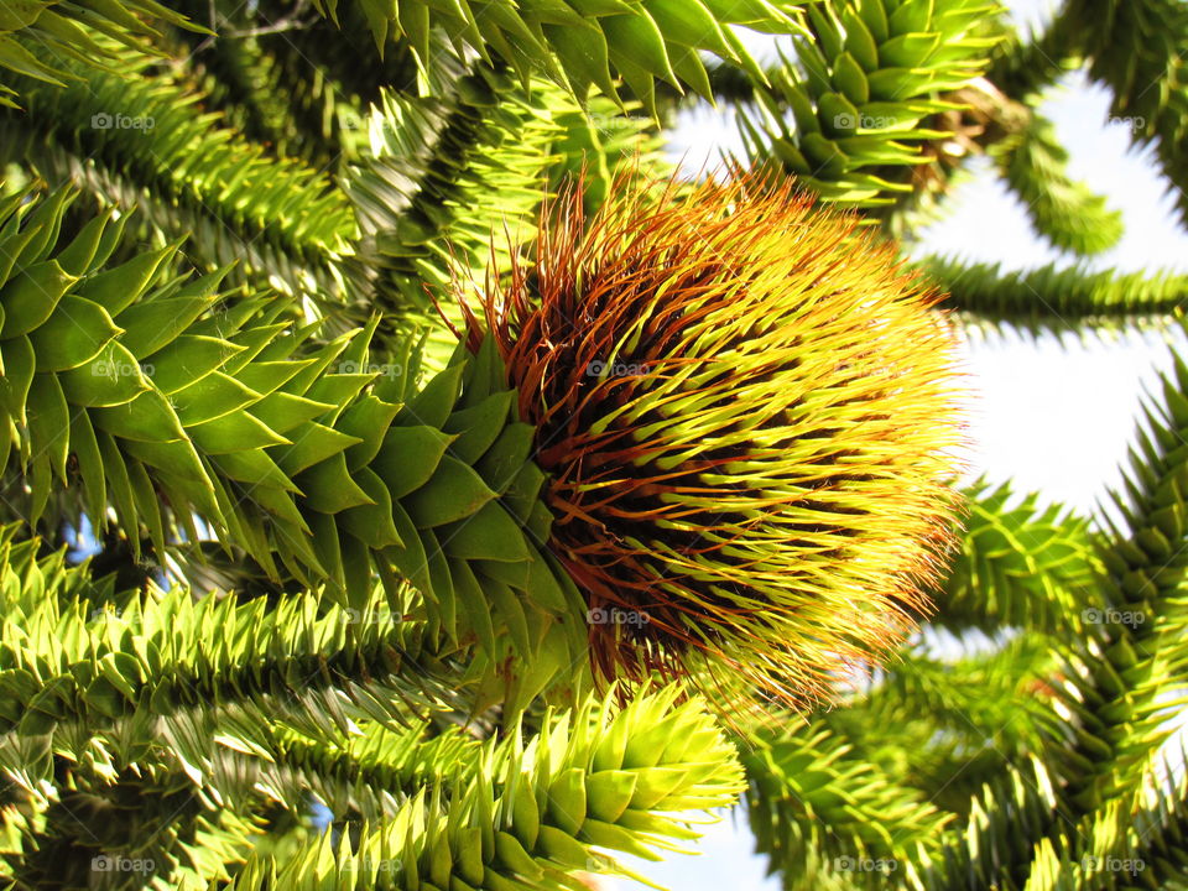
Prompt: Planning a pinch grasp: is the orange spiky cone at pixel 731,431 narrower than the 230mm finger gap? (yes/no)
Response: yes

